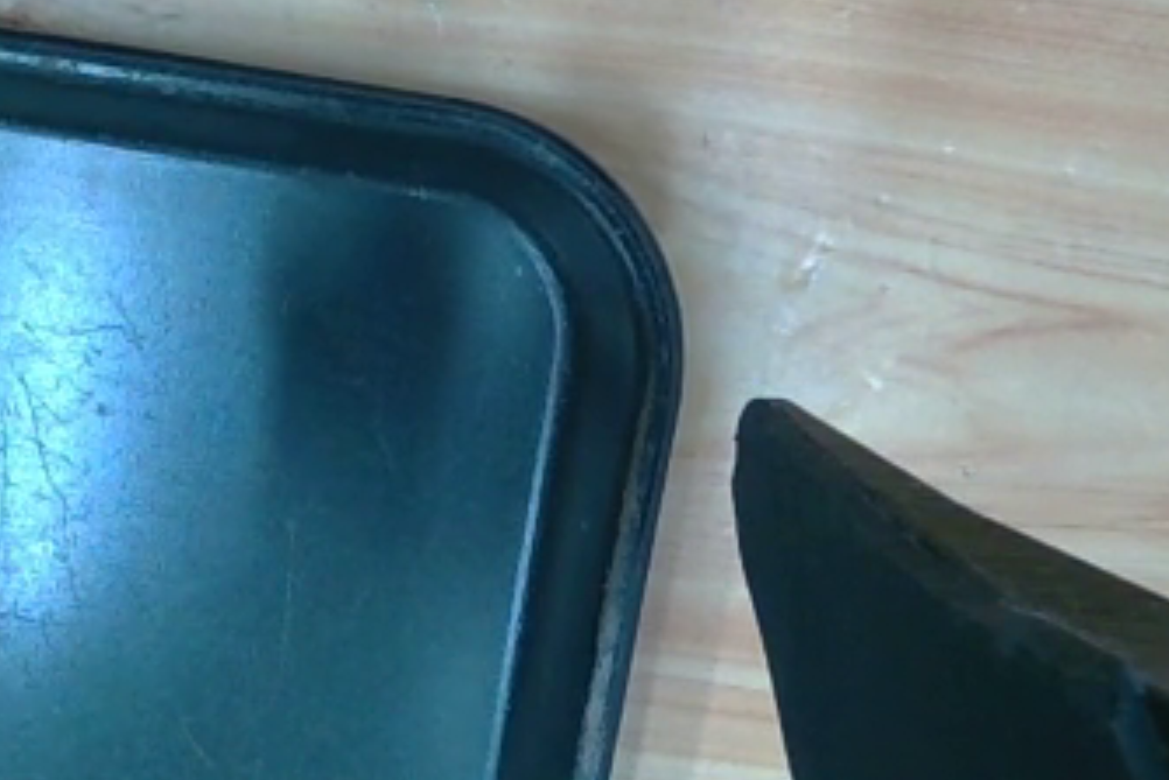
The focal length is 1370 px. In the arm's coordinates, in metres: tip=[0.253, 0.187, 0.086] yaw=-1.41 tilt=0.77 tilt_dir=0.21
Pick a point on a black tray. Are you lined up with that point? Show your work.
Black tray: pixel (313, 355)
Going straight down, the gripper lands at: (390, 333)
Offset right in the picture: about -0.013 m
Offset up in the picture: about -0.004 m
Picture right, in the arm's axes = (cos(yaw), sin(yaw)) = (cos(-1.41), sin(-1.41)) = (0.160, -0.987)
Picture up, in the arm's axes = (-sin(yaw), cos(yaw)) = (0.987, 0.160)
Move = offset right * picture right + offset up * picture up = -0.013 * (0.160, -0.987) + (-0.004) * (0.987, 0.160) = (-0.006, 0.012) m
Target = tip + move = (0.253, 0.187) + (-0.006, 0.012) = (0.247, 0.199) m
Distance to move = sqrt((-0.006)^2 + 0.012^2) = 0.013 m
Lined up (within 0.02 m)? 0.013 < 0.02, so yes
